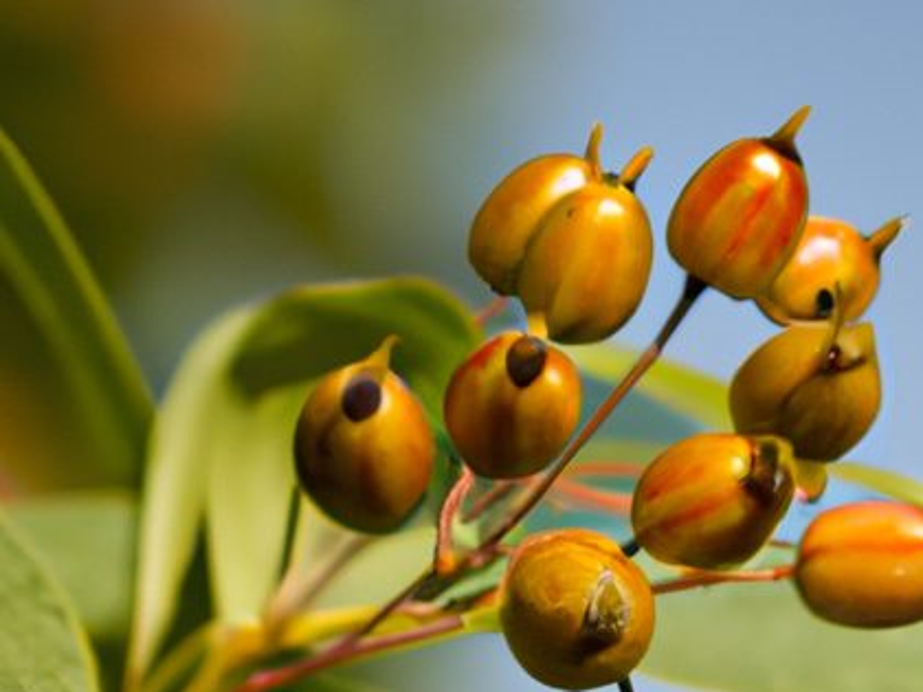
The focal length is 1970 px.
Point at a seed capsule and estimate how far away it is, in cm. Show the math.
Pixel: (568, 242)
Endpoints: (554, 157), (581, 341)
Size in pixels = √((581 - 554)² + (341 - 157)²) = 186 px
Actual size ≈ 1.1 cm
Depth = focal length × actual size / size in pixels = 1970 × 1.1 / 186 = 11.7 cm
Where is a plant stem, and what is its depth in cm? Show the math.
Pixel: (603, 409)
Endpoints: (488, 545), (704, 282)
Size in pixels = √((704 - 488)² + (545 - 282)²) = 340 px
Actual size ≈ 2.1 cm
Depth = focal length × actual size / size in pixels = 1970 × 2.1 / 340 = 12.2 cm
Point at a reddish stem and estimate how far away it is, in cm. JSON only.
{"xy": [341, 655], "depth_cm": 13.2}
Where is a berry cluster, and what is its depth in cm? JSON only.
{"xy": [671, 497], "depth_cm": 11.4}
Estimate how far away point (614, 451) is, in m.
0.155
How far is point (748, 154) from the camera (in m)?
0.117
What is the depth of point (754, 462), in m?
0.113
